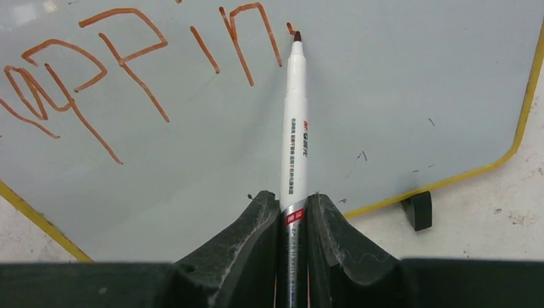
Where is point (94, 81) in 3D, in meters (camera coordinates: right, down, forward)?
(-0.074, -0.031, 0.160)

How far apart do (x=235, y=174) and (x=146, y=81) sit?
0.235ft

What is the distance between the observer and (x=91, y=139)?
0.587 feet

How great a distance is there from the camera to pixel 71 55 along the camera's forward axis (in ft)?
0.496

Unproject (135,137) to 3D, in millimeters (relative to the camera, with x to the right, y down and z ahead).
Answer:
(-66, -8, 182)

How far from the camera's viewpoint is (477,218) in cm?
26.1

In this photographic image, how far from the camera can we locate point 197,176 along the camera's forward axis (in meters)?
0.206

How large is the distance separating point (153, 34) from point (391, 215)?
20.6cm

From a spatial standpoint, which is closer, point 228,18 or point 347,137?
point 228,18

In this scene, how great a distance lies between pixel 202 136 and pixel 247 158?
2.8 cm

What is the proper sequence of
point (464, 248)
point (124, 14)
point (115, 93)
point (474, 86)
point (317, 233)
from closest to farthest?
point (317, 233), point (124, 14), point (115, 93), point (474, 86), point (464, 248)

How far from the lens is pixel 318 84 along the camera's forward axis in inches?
6.89

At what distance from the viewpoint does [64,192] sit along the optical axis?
19.6cm

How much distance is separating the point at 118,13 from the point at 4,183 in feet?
0.348

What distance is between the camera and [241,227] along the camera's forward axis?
102 millimetres

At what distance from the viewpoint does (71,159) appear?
18.4cm

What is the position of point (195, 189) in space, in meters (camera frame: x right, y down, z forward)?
(-0.043, 0.020, 0.213)

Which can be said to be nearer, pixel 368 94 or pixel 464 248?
pixel 368 94

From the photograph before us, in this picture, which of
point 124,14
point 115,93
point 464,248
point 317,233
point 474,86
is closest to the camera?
point 317,233

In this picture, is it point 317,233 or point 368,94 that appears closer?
point 317,233

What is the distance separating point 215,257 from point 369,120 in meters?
0.136

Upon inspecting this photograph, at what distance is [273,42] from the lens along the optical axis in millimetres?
158

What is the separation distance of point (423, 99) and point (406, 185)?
71mm
